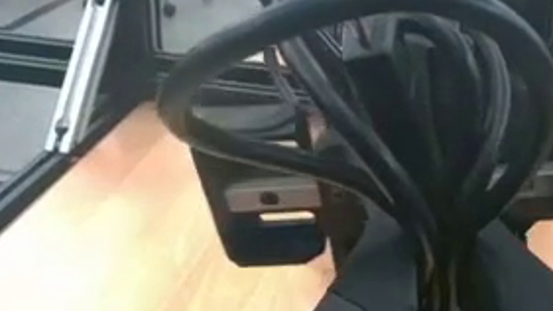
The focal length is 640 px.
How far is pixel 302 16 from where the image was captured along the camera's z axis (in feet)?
0.277

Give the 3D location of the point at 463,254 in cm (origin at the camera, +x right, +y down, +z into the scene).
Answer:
(2.9, 1.5, 9.6)

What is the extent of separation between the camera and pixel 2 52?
25.69 inches

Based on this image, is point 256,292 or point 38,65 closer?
point 256,292

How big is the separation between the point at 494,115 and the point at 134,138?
0.473 metres

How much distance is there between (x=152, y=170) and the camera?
19.82 inches

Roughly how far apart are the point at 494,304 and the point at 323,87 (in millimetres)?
40

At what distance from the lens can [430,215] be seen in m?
0.098

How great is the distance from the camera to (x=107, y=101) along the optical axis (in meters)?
0.581

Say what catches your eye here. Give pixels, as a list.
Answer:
- coiled black cable (410, 121)

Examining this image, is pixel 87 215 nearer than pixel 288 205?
No

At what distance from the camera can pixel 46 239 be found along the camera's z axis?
1.418 ft

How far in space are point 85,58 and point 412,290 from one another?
0.508 meters

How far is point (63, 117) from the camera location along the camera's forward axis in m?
0.535

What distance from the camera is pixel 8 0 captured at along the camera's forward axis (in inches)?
125.96

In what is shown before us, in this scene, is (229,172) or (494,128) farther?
(229,172)

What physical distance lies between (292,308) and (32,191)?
0.708 ft

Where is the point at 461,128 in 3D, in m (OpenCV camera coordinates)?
(0.029, -0.004, 0.099)
